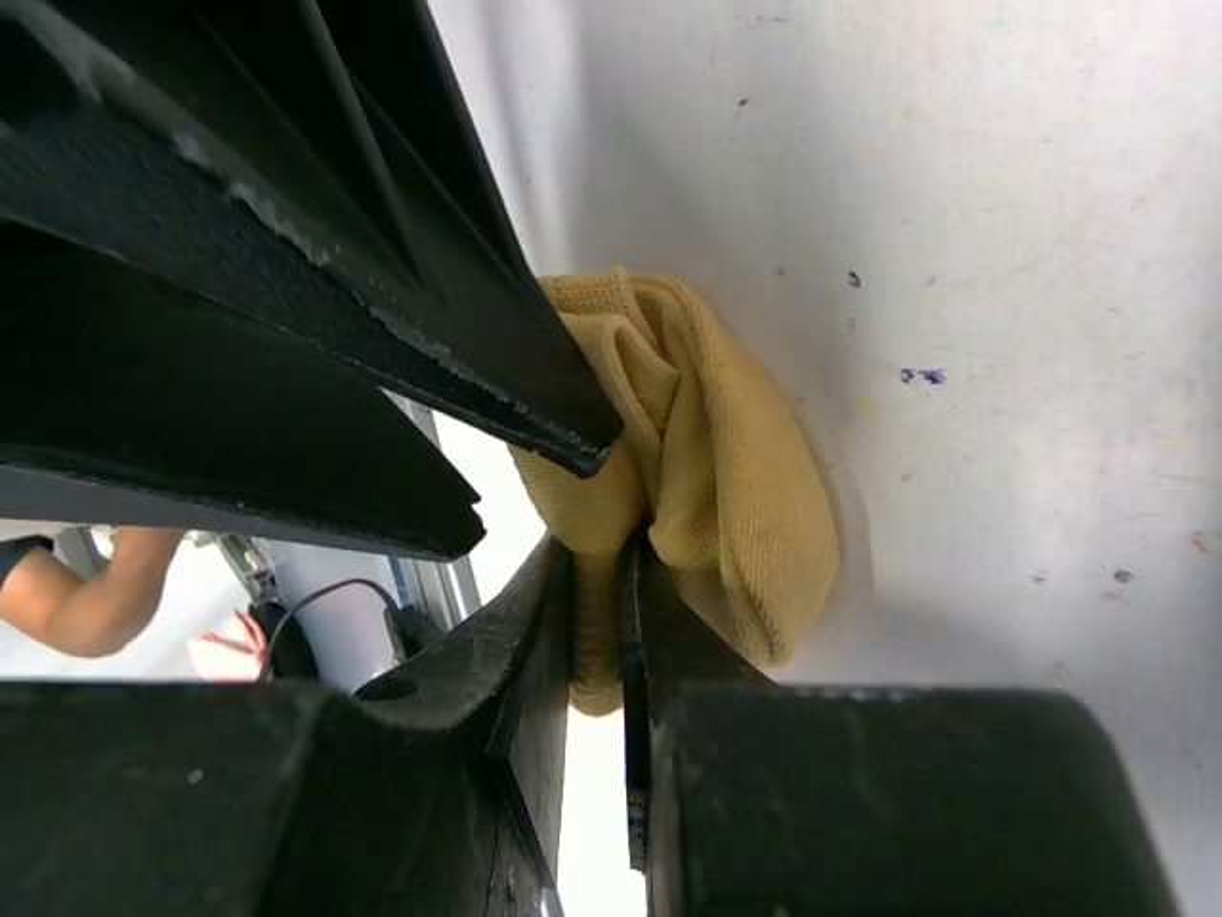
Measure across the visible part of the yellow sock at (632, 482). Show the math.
Actual span: about 4.8 cm
Edges: (534, 507), (809, 439)
Apparent span = sqrt((809 - 534)^2 + (507 - 439)^2) = 283 px
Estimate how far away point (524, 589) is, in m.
0.110
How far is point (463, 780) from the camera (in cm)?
5.4
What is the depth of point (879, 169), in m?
0.095
